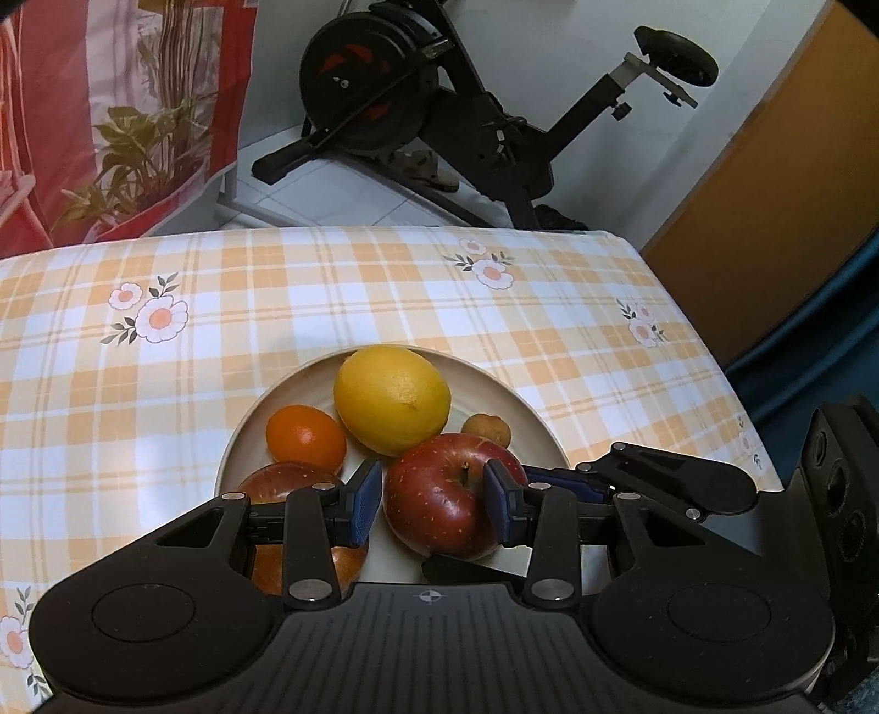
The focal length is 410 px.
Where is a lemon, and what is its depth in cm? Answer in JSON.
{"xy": [393, 399], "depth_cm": 18.8}
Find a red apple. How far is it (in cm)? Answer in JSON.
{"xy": [440, 500], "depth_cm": 14.7}
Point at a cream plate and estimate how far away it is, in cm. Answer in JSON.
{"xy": [524, 411], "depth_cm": 24.9}
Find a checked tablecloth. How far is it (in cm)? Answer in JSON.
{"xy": [165, 385], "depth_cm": 20.9}
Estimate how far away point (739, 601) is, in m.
0.045
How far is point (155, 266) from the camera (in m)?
0.249
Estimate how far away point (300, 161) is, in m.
1.144
